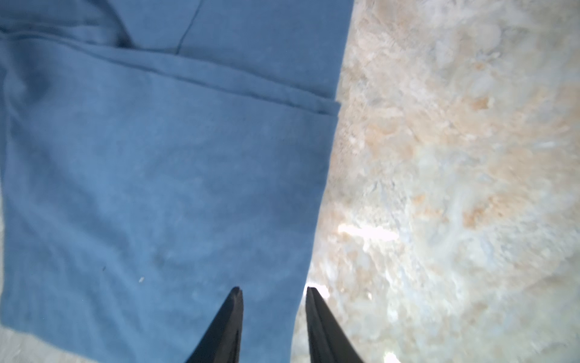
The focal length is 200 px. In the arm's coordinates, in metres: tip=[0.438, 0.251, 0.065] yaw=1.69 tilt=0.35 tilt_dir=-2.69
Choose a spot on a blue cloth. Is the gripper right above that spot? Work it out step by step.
Blue cloth: pixel (170, 110)
Spot straight below the gripper: (289, 250)
Error right in the picture ≈ -0.078 m
Error up in the picture ≈ 0.089 m
Picture right, in the arm's axes = (cos(yaw), sin(yaw)) = (cos(1.69), sin(1.69)) = (-0.119, 0.993)
Picture up, in the arm's axes = (-sin(yaw), cos(yaw)) = (-0.993, -0.119)
Move = error right × picture right + error up × picture up = -0.078 × (-0.119, 0.993) + 0.089 × (-0.993, -0.119) = (-0.079, -0.088) m
New position = tip + move = (0.438, 0.251) + (-0.079, -0.088) = (0.359, 0.163) m
Length of the move = √((-0.079)² + (-0.088)²) = 0.118 m
Lined up (within 0.02 m)? 0.118 ≥ 0.02, so no
